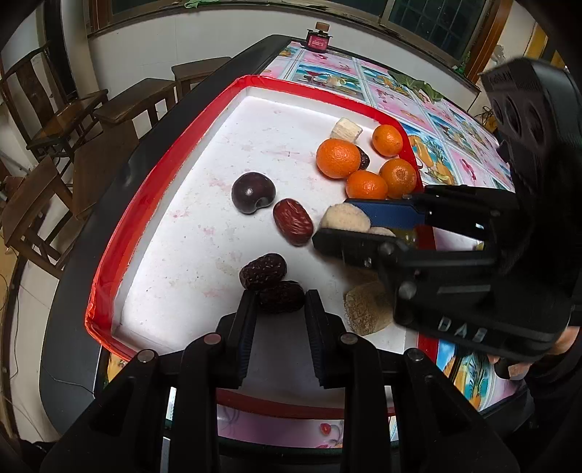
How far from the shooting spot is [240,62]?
1.019ft

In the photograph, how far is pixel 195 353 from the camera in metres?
0.065

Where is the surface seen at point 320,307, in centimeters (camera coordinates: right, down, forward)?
(1.9, 3.2, 10.0)

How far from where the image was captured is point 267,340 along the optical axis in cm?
12.0

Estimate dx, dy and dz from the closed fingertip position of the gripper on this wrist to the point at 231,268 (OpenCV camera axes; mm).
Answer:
(-30, -16, 7)

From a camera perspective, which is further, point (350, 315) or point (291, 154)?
point (291, 154)

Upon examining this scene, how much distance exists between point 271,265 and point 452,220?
0.116 m

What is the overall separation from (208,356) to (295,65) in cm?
46.3

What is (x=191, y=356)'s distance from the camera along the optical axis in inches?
2.51

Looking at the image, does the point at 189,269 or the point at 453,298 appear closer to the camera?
the point at 453,298

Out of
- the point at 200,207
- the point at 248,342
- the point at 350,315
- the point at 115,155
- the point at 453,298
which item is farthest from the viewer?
the point at 115,155

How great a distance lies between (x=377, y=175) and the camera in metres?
0.158

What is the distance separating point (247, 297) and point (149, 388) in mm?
68

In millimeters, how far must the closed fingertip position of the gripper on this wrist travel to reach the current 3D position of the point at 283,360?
38

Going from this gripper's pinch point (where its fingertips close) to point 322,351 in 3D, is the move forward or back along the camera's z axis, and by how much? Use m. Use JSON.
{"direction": "back", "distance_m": 0.058}

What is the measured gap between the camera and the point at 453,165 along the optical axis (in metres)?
0.259

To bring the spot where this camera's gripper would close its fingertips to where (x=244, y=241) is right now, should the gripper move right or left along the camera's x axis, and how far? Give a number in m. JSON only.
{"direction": "left", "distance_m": 0.023}

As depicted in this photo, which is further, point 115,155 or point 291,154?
point 115,155

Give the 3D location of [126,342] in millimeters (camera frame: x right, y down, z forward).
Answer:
(-93, 63, 101)

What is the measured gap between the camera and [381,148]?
0.680 ft

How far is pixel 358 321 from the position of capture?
12.2 centimetres

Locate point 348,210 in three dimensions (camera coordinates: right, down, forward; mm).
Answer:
(42, -17, 134)

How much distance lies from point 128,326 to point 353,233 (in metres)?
0.144

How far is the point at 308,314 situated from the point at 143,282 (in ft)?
0.341

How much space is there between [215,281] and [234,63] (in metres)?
0.387

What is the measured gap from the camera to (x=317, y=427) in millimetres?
98

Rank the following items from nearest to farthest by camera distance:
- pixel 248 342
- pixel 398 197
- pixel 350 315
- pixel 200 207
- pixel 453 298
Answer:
pixel 453 298 < pixel 248 342 < pixel 350 315 < pixel 200 207 < pixel 398 197
